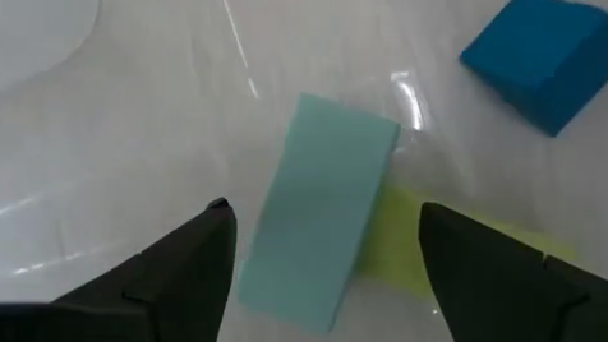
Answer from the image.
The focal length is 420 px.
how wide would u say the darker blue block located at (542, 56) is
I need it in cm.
3.7 centimetres
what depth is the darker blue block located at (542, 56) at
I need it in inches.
4.6 inches
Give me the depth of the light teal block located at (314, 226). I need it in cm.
10.6 centimetres
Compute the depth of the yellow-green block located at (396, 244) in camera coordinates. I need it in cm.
12.5 centimetres
